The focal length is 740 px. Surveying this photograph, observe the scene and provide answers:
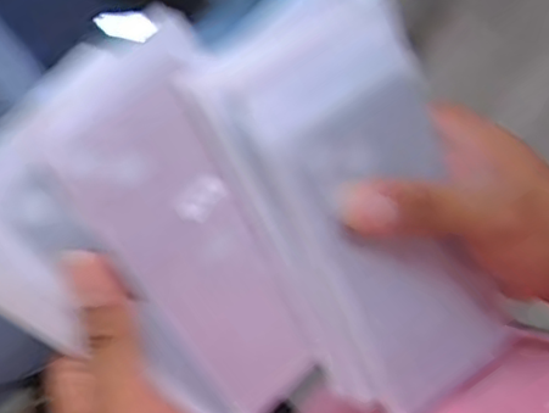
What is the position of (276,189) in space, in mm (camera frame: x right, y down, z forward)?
(1, -7, 298)

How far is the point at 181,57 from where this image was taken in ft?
0.933

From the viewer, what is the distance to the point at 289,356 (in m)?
0.323

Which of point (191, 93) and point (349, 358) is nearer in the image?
point (191, 93)

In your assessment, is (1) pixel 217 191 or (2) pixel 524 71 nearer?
(1) pixel 217 191

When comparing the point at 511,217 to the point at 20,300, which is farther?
the point at 511,217

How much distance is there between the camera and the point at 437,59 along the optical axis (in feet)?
5.897

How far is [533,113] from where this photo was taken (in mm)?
1813

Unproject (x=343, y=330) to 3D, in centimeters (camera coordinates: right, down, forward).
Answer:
(3.0, 5.4, 32.2)

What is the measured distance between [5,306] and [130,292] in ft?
0.152

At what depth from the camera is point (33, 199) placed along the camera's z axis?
0.267 metres

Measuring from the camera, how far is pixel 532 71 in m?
1.711

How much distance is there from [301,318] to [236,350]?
31 mm

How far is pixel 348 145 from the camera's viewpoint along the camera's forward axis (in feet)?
0.991

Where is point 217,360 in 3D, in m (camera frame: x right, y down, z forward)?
(-0.024, 0.064, 0.310)

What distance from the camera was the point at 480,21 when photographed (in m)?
1.644

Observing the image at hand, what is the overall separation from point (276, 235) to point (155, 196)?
5.4cm

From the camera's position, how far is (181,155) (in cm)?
28.9

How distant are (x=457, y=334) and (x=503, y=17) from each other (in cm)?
141.8

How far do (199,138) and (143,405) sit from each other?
4.05 inches

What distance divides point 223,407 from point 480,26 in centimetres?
152.8

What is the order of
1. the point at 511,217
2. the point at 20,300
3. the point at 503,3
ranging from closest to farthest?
the point at 20,300
the point at 511,217
the point at 503,3

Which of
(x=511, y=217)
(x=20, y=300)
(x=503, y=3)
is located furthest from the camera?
(x=503, y=3)
